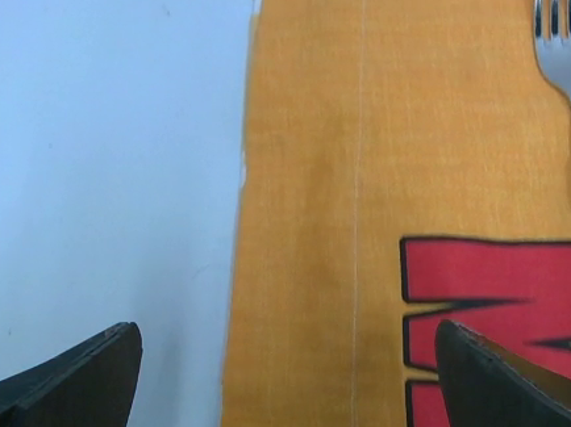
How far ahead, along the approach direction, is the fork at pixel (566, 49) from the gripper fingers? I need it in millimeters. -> ~125 mm
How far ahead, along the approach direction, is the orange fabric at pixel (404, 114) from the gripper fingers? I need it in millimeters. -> ~103 mm
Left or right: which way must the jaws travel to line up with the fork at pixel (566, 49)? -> right
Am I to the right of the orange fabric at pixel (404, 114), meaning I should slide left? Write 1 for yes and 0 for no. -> 0
